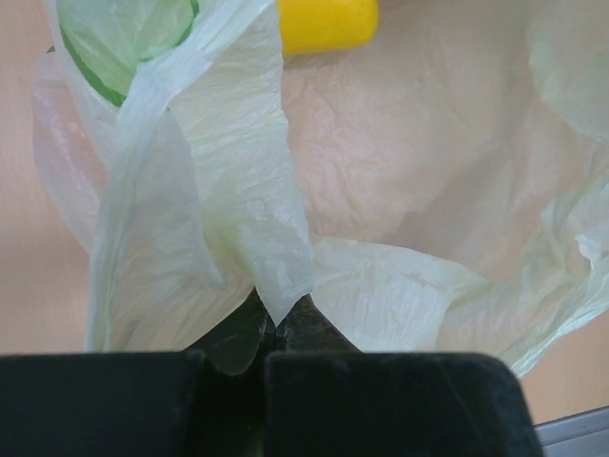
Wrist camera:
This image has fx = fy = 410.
From the viewpoint of this photo, the spot at pixel column 159, row 397 is 35 millimeters away.
In camera coordinates, the spot at pixel column 470, row 202 has a depth of 292 millimeters.
Taking depth into account, the spot at pixel column 26, row 103 and the spot at pixel column 470, row 202 are 274 millimeters apart.
The distance between the lens and the spot at pixel column 19, row 284 is 221 millimeters.
The camera is separated from the spot at pixel column 18, row 58 by 208 millimeters.
When the spot at pixel column 350, row 222 and the spot at pixel column 26, row 103 are compared by camera distance, the farther is the spot at pixel column 350, row 222.
